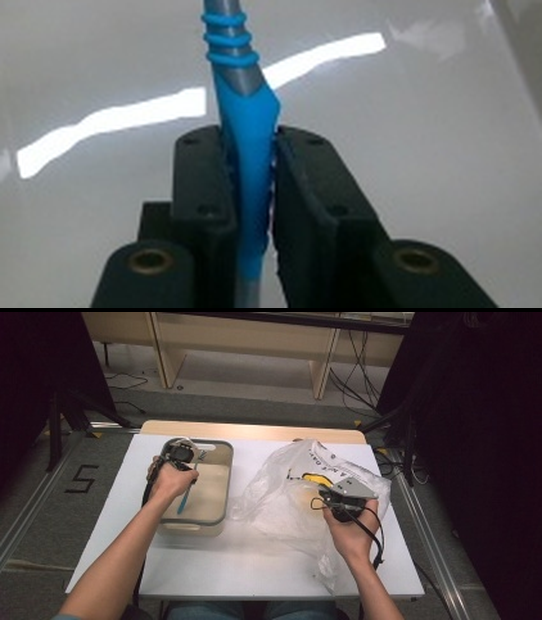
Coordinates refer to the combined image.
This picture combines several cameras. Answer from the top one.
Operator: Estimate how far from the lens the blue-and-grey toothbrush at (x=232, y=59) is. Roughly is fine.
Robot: It's roughly 8 cm from the lens.
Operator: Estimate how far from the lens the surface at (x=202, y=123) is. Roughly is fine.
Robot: It's roughly 16 cm from the lens.
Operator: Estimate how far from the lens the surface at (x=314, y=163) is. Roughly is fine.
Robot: It's roughly 8 cm from the lens.
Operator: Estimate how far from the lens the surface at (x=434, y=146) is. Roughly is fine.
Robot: It's roughly 17 cm from the lens.
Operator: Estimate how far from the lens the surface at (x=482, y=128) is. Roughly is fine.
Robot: It's roughly 17 cm from the lens.
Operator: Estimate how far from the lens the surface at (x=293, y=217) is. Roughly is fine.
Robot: It's roughly 8 cm from the lens.
